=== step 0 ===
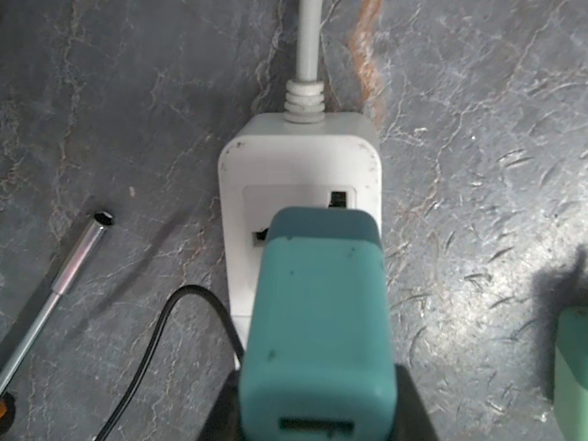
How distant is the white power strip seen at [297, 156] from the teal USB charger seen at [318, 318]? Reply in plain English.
Just about 5.1 cm.
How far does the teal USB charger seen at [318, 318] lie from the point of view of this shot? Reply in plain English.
Depth: 8.8 cm.
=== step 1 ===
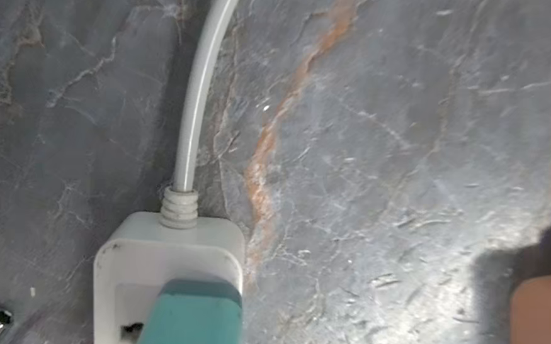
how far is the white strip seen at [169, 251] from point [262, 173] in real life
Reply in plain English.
Best guess: 4.8 cm.
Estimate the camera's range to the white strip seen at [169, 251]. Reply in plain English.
I'd estimate 12.9 cm.
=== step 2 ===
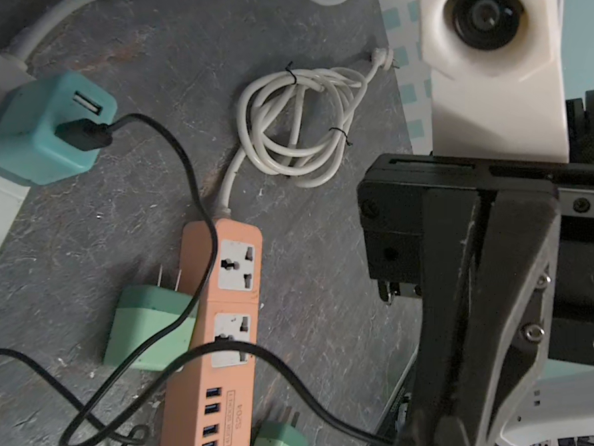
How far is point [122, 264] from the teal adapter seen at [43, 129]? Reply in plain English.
Roughly 12.4 cm in a straight line.
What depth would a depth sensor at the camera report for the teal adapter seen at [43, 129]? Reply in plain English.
About 22.3 cm from the camera.
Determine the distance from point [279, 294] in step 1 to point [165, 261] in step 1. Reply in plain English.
Close to 5.5 cm.
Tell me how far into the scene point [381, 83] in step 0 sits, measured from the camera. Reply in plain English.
Close to 14.3 cm.
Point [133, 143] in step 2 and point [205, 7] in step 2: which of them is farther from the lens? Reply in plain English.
Point [205, 7] in step 2 is the farther one.
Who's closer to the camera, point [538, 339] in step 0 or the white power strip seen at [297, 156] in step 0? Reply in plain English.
I'd say the white power strip seen at [297, 156] in step 0.
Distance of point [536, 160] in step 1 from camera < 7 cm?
no
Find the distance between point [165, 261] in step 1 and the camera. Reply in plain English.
12.9 cm or so.
